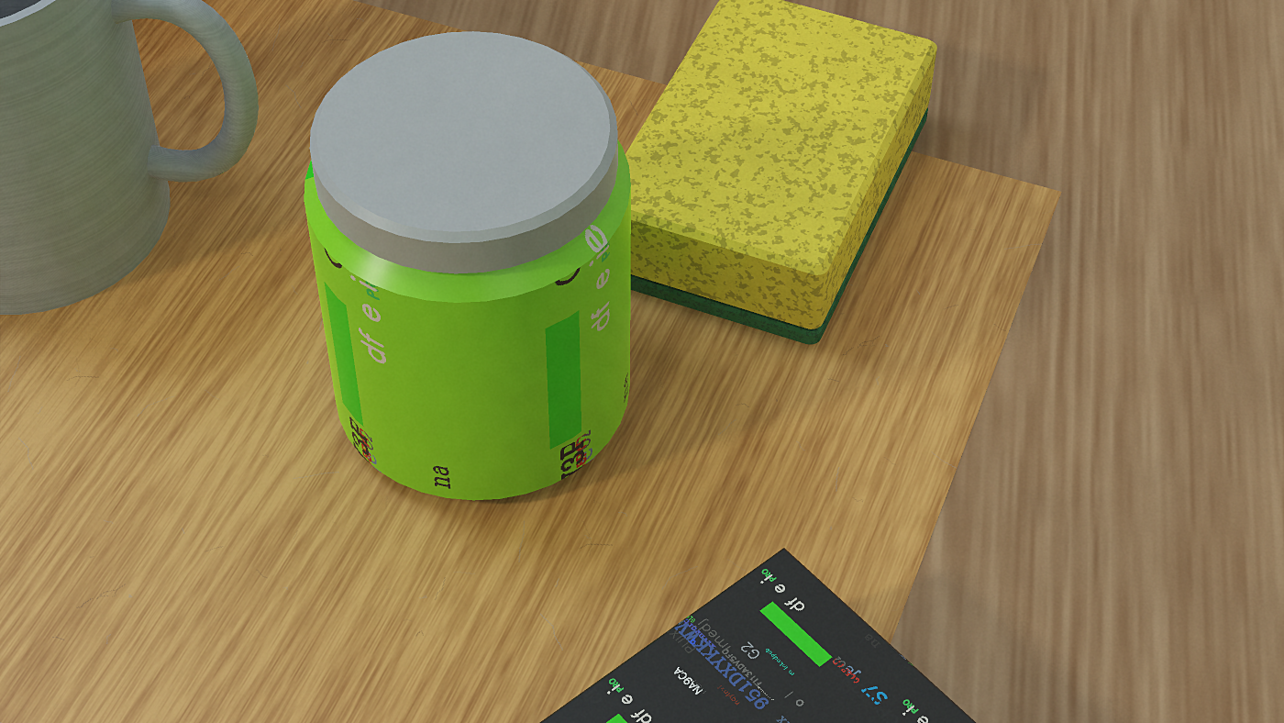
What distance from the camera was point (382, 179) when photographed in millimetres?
538

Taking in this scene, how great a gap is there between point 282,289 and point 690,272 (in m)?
0.127

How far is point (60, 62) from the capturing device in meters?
0.595

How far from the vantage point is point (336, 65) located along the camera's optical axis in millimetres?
730

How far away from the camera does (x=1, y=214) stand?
621mm

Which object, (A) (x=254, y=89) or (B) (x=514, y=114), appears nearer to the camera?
(B) (x=514, y=114)

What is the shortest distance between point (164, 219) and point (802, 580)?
25.5cm

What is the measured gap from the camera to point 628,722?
20.36 inches

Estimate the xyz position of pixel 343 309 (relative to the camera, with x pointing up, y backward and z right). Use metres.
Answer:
(0.014, -0.562, -0.079)

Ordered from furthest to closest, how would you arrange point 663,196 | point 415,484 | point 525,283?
1. point 663,196
2. point 415,484
3. point 525,283

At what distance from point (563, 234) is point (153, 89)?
0.241 metres

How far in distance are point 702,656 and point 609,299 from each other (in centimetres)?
10.1

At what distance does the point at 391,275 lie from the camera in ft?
1.773

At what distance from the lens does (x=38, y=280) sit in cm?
64.4

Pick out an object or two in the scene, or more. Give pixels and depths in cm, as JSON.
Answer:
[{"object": "jar", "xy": [472, 262], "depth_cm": 53.2}, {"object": "sponge", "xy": [773, 162], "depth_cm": 65.1}]

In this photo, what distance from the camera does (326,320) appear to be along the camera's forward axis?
0.583m

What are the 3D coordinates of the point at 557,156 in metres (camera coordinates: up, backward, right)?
(0.052, -0.544, -0.022)
